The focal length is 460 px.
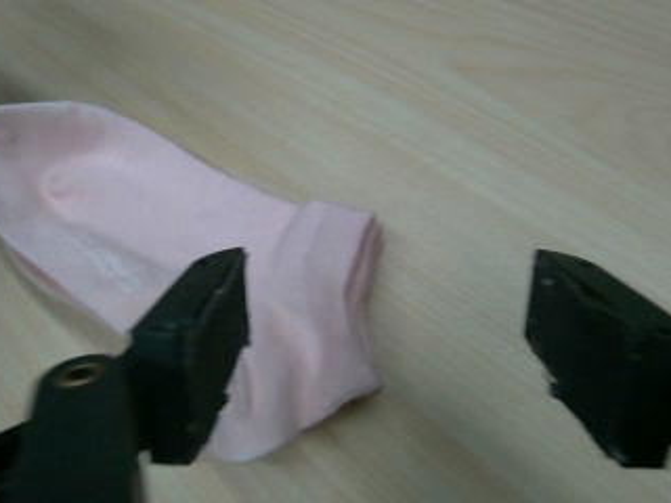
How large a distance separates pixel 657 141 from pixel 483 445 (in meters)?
0.14

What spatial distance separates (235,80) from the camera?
230 millimetres

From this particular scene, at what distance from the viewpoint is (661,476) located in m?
0.12

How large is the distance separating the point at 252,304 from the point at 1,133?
13.7cm

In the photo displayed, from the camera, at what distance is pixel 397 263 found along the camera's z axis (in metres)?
0.17

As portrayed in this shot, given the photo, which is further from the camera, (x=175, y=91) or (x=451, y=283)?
(x=175, y=91)

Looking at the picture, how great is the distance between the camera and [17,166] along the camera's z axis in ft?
0.67

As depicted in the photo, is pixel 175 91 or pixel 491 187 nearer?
pixel 491 187

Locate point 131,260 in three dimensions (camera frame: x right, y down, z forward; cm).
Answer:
(-8.2, 0.4, 18.6)

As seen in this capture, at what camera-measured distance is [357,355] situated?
6.10 inches

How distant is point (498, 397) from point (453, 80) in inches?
5.45

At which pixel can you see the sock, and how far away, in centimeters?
[177, 242], 19.2 centimeters

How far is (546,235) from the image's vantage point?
0.17 m

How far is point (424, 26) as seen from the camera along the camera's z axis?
223 mm

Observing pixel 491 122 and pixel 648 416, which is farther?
pixel 491 122

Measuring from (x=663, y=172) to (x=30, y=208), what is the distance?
0.26 meters

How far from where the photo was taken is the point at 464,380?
152 mm

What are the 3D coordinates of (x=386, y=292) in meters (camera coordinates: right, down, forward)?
(0.019, 0.015, 0.170)
